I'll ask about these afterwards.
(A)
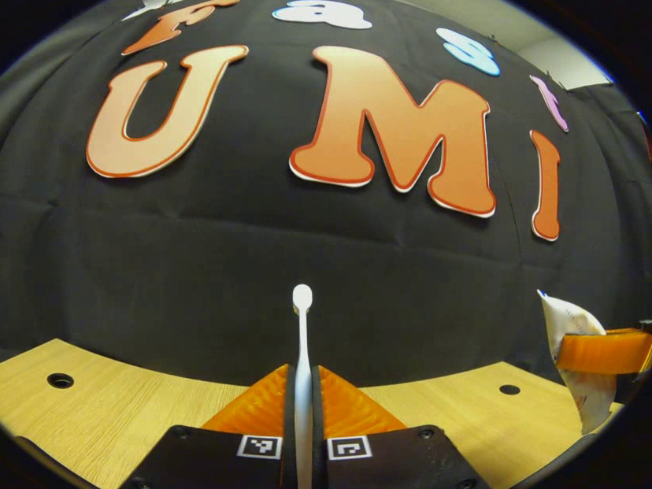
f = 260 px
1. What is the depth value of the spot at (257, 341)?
around 36.8 centimeters
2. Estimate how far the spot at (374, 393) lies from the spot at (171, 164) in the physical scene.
around 59.0 centimeters
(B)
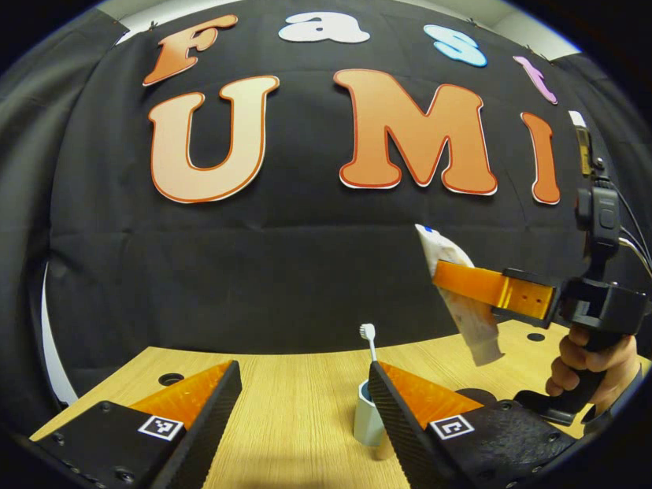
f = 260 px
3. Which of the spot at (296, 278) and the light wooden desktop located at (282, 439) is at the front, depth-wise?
the light wooden desktop located at (282, 439)
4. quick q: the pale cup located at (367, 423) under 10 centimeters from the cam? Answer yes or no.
no
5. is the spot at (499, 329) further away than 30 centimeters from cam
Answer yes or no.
yes
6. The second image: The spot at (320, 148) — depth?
around 48.2 centimeters
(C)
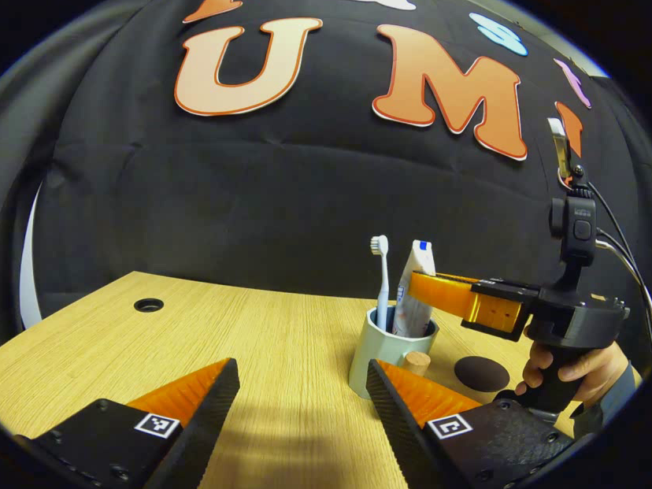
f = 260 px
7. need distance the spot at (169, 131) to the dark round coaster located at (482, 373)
around 75.2 centimeters
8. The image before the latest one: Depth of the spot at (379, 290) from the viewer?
around 53.8 centimeters
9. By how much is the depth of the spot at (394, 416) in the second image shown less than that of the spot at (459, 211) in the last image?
40.0 centimeters
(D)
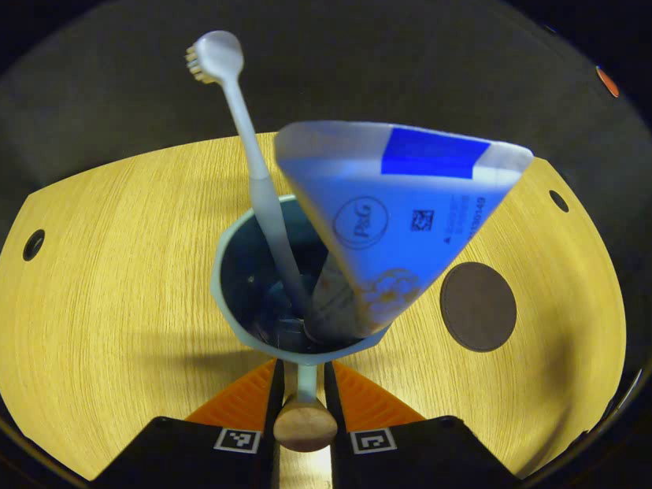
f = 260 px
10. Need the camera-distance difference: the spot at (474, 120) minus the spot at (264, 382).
around 21.5 centimeters
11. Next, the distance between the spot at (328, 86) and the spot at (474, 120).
around 25.6 centimeters
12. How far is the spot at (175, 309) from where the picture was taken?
around 21.4 centimeters
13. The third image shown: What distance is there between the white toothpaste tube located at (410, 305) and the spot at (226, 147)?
around 43.6 centimeters
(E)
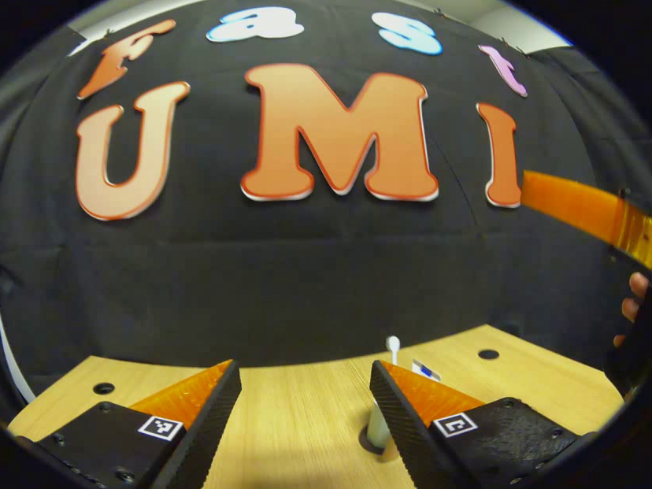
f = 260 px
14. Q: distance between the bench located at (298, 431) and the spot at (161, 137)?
around 50.5 centimeters
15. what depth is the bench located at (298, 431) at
around 23.8 centimeters
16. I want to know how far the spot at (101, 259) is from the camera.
around 28.3 centimeters
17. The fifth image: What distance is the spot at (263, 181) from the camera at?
around 33.2 centimeters
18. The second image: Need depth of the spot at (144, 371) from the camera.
around 38.4 centimeters
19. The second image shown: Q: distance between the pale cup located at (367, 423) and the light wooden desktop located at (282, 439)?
around 13.2 centimeters
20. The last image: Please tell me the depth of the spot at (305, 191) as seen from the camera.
around 34.8 centimeters
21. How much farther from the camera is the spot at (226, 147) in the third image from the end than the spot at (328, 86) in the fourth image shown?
17.5 centimeters
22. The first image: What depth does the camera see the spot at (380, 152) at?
around 37.9 centimeters
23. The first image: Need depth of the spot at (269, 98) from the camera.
around 34.6 centimeters
